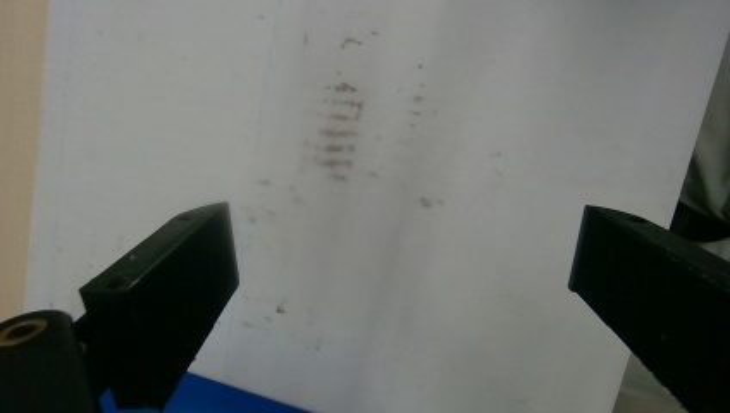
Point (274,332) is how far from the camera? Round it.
approx. 0.30 m
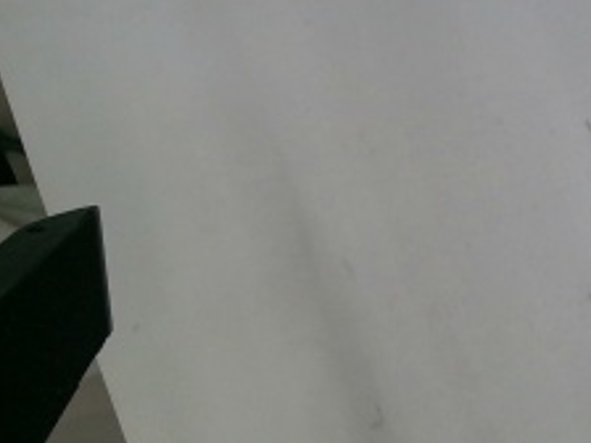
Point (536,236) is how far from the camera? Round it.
approx. 0.25 m
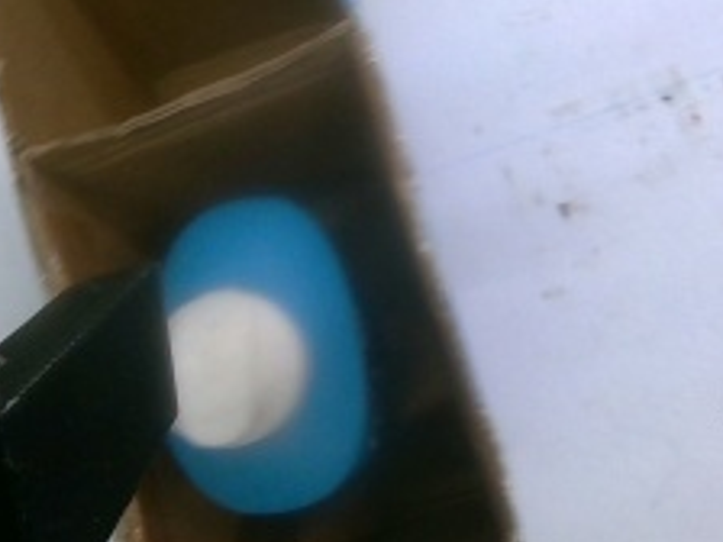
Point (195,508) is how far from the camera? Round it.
approx. 0.22 m
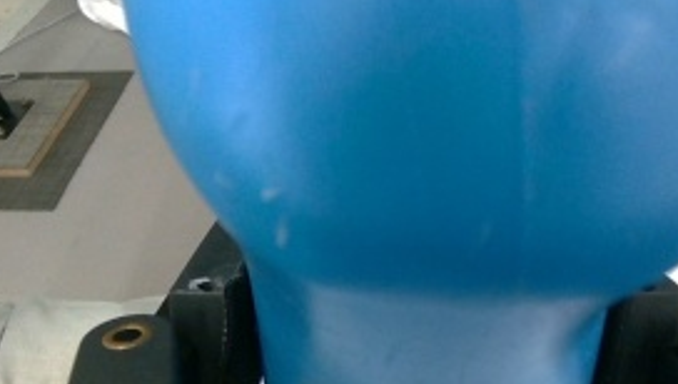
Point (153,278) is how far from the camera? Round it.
approx. 1.10 m
